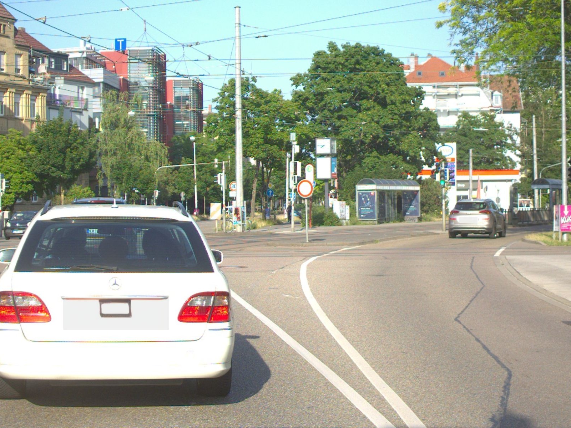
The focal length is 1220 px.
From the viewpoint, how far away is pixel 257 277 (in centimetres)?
2369

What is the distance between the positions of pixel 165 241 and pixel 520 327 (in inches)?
314

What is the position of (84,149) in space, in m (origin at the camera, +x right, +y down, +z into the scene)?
(-12.89, -4.08, 78.21)

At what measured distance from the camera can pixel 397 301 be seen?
18.7 m

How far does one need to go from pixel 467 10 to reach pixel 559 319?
33242 mm

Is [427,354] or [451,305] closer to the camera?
[427,354]

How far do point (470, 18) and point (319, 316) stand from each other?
33323 millimetres

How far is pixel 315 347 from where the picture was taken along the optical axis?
12.8 meters

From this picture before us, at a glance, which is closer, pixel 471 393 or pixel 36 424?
pixel 36 424

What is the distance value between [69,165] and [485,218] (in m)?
37.2

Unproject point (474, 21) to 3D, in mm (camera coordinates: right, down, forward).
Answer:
(7612, -7678, 49324)

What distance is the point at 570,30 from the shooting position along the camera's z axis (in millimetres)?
44325

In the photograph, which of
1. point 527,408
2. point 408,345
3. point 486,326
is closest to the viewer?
point 527,408

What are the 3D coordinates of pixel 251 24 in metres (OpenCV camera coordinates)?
(-1.69, -9.41, 61.15)

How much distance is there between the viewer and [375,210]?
78.6 m

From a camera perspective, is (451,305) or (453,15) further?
(453,15)

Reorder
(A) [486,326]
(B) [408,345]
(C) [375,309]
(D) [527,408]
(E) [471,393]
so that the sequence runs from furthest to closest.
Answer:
(C) [375,309] → (A) [486,326] → (B) [408,345] → (E) [471,393] → (D) [527,408]

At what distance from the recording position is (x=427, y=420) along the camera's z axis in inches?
345

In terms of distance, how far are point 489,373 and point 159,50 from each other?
21.8 meters

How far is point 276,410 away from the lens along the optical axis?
9053 millimetres

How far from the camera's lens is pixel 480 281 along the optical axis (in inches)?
896

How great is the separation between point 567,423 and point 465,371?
99.4 inches

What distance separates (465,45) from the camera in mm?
48775
